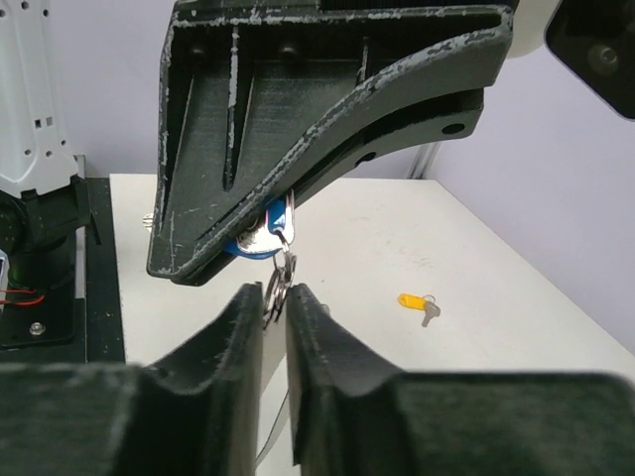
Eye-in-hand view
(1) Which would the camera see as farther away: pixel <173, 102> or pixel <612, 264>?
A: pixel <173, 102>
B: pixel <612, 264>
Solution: B
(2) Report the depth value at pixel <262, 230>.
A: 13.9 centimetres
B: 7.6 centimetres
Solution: A
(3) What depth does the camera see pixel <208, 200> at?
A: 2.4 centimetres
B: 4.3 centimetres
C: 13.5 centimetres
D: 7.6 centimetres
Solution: C
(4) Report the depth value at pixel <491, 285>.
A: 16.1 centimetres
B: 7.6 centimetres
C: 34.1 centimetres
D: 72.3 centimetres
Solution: D
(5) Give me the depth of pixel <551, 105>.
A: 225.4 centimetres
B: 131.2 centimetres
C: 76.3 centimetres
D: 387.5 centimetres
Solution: C
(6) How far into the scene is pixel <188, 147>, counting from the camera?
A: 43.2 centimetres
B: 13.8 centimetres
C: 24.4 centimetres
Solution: B
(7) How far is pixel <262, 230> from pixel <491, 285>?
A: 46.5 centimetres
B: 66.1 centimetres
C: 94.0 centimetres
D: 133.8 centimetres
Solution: B
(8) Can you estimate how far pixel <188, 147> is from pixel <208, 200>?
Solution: 2.0 centimetres
